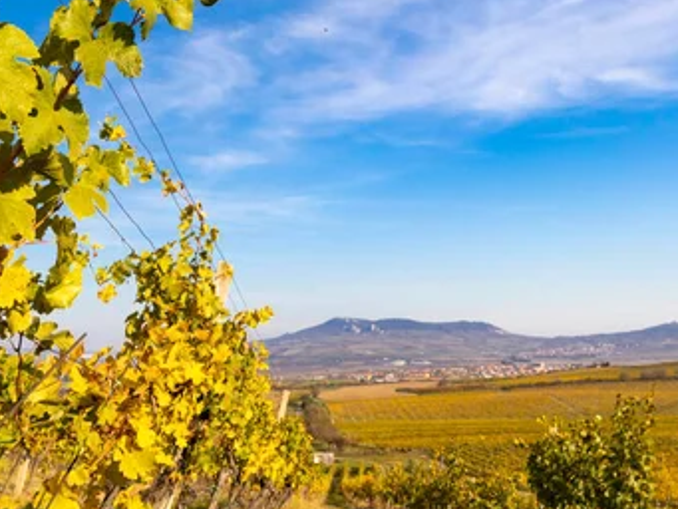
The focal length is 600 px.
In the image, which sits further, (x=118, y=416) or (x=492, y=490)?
(x=492, y=490)

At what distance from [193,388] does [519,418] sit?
265 feet

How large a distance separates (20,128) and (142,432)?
2570 millimetres

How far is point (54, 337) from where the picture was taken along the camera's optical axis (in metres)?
2.36

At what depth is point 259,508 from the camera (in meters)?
15.2

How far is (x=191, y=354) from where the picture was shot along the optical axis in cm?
576

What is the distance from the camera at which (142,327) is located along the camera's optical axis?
18.6ft

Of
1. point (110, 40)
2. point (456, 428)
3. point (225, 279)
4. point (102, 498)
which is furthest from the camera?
point (456, 428)

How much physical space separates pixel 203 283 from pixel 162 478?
2406mm

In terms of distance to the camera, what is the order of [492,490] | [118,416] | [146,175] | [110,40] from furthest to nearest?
1. [492,490]
2. [146,175]
3. [118,416]
4. [110,40]

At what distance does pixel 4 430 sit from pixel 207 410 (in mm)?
4819

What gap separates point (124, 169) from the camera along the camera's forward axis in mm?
1738

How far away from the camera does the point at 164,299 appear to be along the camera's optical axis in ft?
20.3

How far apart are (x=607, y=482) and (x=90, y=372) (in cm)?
1453

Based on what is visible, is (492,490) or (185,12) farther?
(492,490)

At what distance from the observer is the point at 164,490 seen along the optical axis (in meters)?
6.94

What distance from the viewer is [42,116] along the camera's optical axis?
1.25 meters

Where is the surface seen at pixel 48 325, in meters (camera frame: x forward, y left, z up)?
(2.31, 1.17, -0.29)

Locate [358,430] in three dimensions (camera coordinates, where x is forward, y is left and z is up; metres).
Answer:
(79.29, -2.44, -23.54)

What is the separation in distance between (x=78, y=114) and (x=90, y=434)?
251 cm

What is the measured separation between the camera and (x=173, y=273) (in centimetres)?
641

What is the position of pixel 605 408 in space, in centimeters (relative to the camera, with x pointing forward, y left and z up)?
(8011, -3419, -2016)

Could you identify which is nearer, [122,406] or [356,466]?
[122,406]
